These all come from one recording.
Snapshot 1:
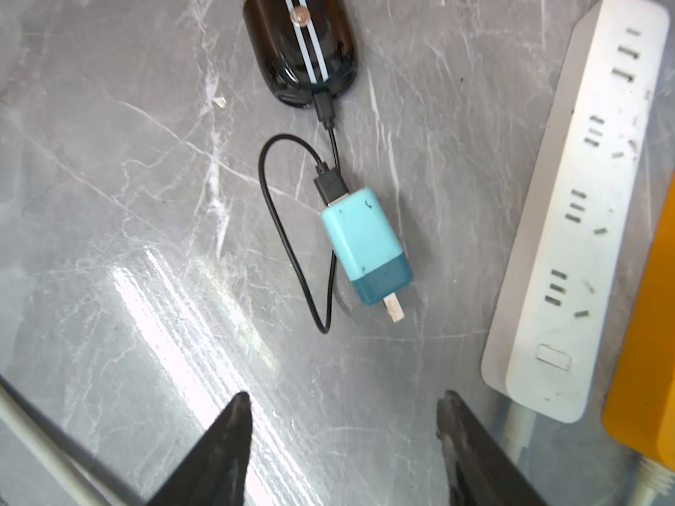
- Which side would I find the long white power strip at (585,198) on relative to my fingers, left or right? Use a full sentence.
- Relative to the gripper, the long white power strip at (585,198) is on the right.
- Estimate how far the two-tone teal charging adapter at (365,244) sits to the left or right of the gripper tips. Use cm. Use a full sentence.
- With respect to the gripper tips, the lateral displacement of the two-tone teal charging adapter at (365,244) is 0.7 cm to the right.
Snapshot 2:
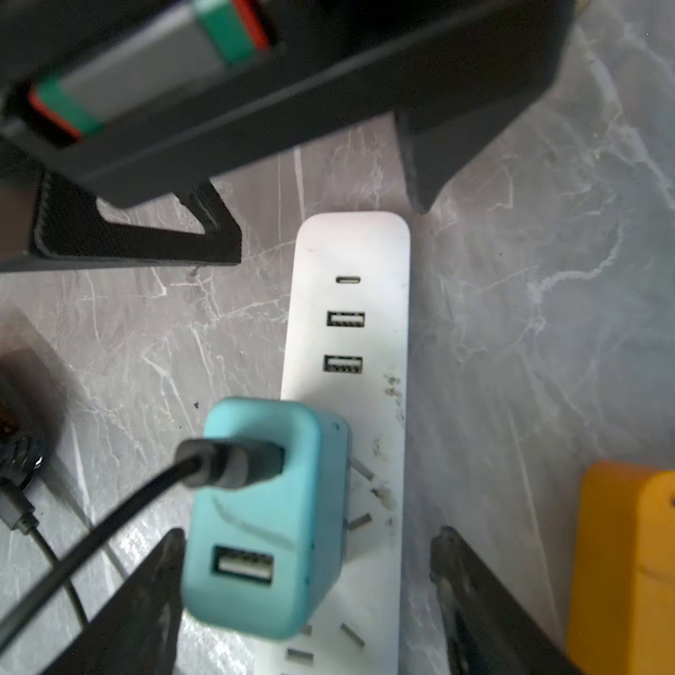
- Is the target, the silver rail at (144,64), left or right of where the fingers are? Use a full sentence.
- The silver rail at (144,64) lies to the gripper's left.
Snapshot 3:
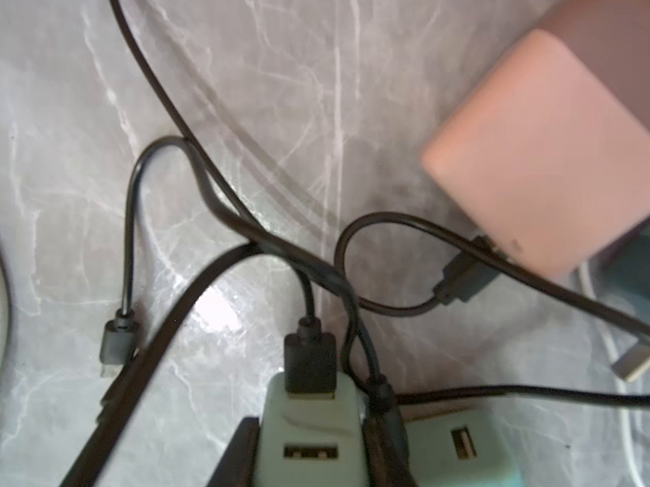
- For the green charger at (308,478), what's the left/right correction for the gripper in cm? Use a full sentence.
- In the left-right direction, the green charger at (308,478) is displaced from the claw by 0.1 cm to the left.
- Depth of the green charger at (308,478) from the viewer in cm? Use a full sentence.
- In this image, the depth of the green charger at (308,478) is roughly 7.2 cm.
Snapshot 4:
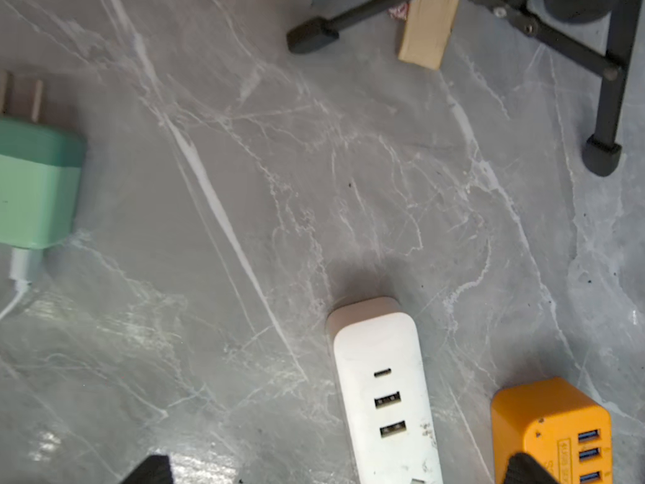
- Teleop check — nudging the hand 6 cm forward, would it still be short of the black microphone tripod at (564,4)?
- Yes
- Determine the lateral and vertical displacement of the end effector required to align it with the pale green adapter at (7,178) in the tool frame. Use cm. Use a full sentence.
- The alignment correction needed for the pale green adapter at (7,178) in the tool frame is 12.6 cm to the left and 3.6 cm up.
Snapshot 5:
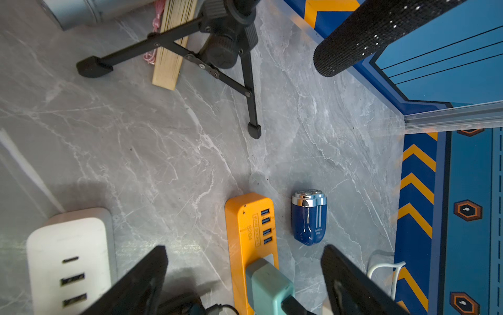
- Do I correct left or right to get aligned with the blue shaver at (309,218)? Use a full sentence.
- Measured against the claw, the blue shaver at (309,218) lies right.
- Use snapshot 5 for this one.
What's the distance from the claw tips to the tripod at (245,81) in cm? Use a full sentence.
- The gap between the jaw tips and the tripod at (245,81) is about 13.1 cm.
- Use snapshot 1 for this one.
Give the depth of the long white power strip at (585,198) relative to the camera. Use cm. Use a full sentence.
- The distance between the camera and the long white power strip at (585,198) comes out to 17.1 cm.
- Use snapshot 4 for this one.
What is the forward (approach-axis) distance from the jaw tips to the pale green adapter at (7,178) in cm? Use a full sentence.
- The fingertips would draw even with the pale green adapter at (7,178) after a forward move of 8.9 cm.
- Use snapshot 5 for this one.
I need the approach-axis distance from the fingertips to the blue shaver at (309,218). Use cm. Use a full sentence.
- Ignoring sideways offset, the blue shaver at (309,218) is ahead of the fingertips along the gripper's axis by 11.6 cm.
